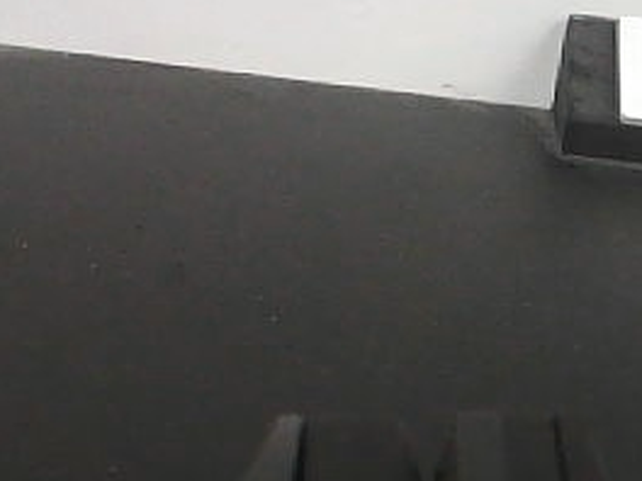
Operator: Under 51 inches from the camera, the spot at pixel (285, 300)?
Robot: yep
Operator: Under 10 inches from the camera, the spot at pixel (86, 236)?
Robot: nope
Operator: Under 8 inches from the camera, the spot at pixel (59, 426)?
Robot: nope
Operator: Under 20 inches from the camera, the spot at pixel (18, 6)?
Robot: nope
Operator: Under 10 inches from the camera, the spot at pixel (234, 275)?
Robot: nope
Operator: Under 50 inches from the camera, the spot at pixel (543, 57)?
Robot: yep
